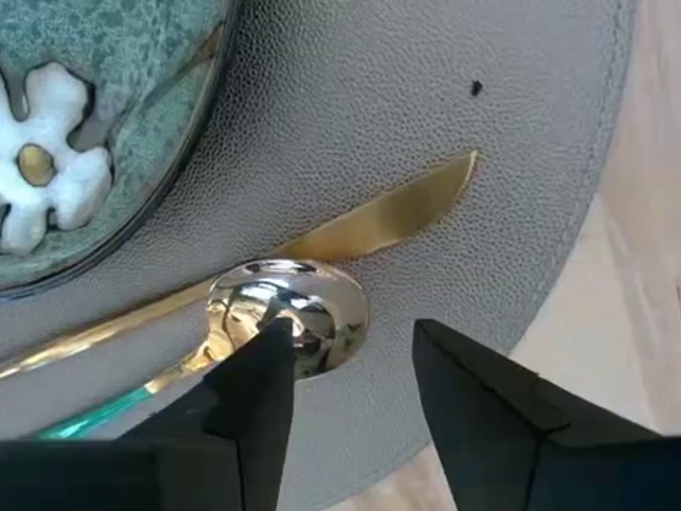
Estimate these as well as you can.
[request] What is the separation between the fingertips and the gold knife seen at x=390, y=218? Measure in inches. Just the number.
[reply] 1.8
